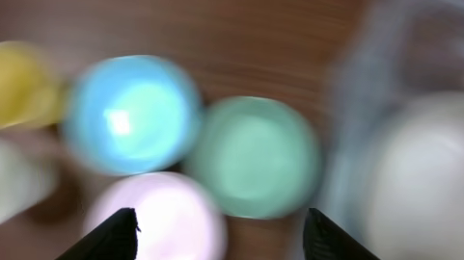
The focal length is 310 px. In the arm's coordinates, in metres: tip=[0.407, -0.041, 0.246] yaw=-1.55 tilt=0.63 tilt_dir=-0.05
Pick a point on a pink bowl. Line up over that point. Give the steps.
Pink bowl: at (181, 235)
Where the gripper would land: (210, 182)
Offset right in the picture ≈ -0.029 m
Offset up in the picture ≈ -0.056 m
Picture right, in the arm's axes = (cos(yaw), sin(yaw)) = (cos(-1.55), sin(-1.55)) = (0.021, -1.000)
Picture up, in the arm's axes = (-sin(yaw), cos(yaw)) = (1.000, 0.021)
Move = offset right × picture right + offset up × picture up = -0.029 × (0.021, -1.000) + (-0.056) × (1.000, 0.021) = (-0.057, 0.028) m
Target = tip + move = (0.407, -0.041) + (-0.057, 0.028) = (0.350, -0.013) m
Distance to move = √((-0.057)² + 0.028²) = 0.064 m
Lined up already (within 0.02 m)? 0.064 ≥ 0.02, so no
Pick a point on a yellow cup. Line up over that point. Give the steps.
Yellow cup: at (2, 92)
Where the gripper would land: (210, 182)
Offset right in the picture ≈ -0.194 m
Offset up in the picture ≈ 0.081 m
Picture right, in the arm's axes = (cos(yaw), sin(yaw)) = (cos(-1.55), sin(-1.55)) = (0.021, -1.000)
Picture up, in the arm's axes = (-sin(yaw), cos(yaw)) = (1.000, 0.021)
Move = offset right × picture right + offset up × picture up = -0.194 × (0.021, -1.000) + 0.081 × (1.000, 0.021) = (0.077, 0.196) m
Target = tip + move = (0.407, -0.041) + (0.077, 0.196) = (0.484, 0.155) m
Distance to move = √(0.077² + 0.196²) = 0.211 m
Lined up already (within 0.02 m)? 0.211 ≥ 0.02, so no
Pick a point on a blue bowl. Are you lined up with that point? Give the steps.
Blue bowl: at (132, 117)
Where the gripper would land: (210, 182)
Offset right in the picture ≈ -0.089 m
Offset up in the picture ≈ 0.070 m
Picture right, in the arm's axes = (cos(yaw), sin(yaw)) = (cos(-1.55), sin(-1.55)) = (0.021, -1.000)
Picture up, in the arm's axes = (-sin(yaw), cos(yaw)) = (1.000, 0.021)
Move = offset right × picture right + offset up × picture up = -0.089 × (0.021, -1.000) + 0.070 × (1.000, 0.021) = (0.068, 0.090) m
Target = tip + move = (0.407, -0.041) + (0.068, 0.090) = (0.475, 0.049) m
Distance to move = √(0.068² + 0.090²) = 0.113 m
Lined up (within 0.02 m)? 0.113 ≥ 0.02, so no
